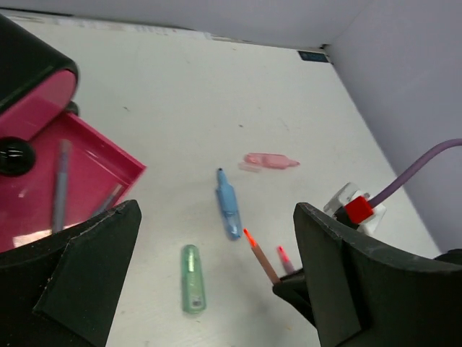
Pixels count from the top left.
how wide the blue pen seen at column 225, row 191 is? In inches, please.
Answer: 1.1 in
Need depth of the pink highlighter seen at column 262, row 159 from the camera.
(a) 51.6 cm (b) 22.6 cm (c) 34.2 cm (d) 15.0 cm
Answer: a
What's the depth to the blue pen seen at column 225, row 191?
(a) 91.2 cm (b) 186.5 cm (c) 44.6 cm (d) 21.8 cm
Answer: c
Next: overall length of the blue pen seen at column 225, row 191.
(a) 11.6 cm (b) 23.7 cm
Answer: a
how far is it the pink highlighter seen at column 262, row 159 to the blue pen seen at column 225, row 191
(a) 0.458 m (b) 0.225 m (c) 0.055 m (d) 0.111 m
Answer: d
